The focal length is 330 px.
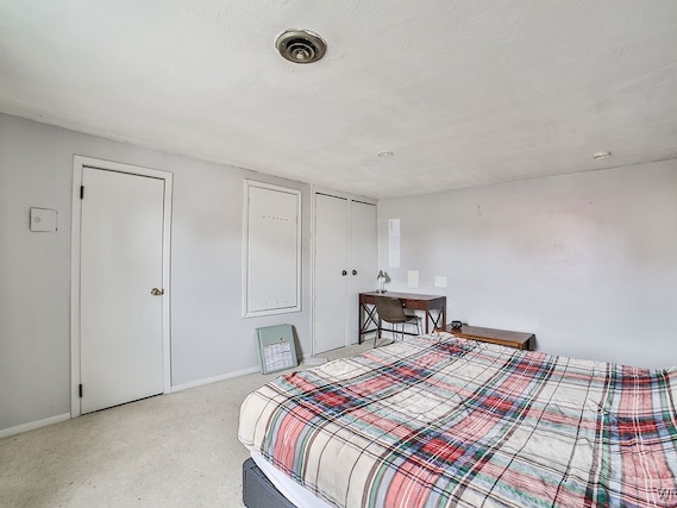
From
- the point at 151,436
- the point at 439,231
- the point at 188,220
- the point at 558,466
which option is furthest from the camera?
the point at 439,231

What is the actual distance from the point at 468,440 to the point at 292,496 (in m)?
0.74

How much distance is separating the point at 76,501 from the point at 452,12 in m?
2.84

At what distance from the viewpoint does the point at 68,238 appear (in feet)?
8.34

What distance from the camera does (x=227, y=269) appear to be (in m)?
3.40

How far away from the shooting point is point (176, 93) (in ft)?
6.30

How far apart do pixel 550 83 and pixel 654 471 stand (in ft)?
5.66

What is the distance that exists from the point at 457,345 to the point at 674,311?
218cm

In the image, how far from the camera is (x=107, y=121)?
235 centimetres

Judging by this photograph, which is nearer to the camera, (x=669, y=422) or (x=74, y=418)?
(x=669, y=422)

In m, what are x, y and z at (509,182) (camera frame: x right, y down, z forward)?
(1.98, -0.82, 3.79)

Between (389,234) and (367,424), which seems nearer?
(367,424)

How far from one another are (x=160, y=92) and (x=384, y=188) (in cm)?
291

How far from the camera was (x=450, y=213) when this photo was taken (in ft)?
14.1

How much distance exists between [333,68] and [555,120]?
1557mm

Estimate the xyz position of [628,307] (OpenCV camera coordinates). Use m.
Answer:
(2.75, 0.51, 3.09)

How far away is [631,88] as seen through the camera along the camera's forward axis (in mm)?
1742

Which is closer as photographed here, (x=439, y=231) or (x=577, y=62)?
(x=577, y=62)

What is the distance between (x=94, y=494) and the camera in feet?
5.81

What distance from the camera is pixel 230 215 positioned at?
3.41 meters

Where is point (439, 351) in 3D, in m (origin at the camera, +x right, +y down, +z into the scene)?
(0.70, 0.67, 2.27)

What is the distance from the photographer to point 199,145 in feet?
9.26

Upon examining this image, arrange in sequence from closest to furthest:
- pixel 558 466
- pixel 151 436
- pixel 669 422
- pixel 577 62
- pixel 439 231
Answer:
pixel 558 466
pixel 669 422
pixel 577 62
pixel 151 436
pixel 439 231
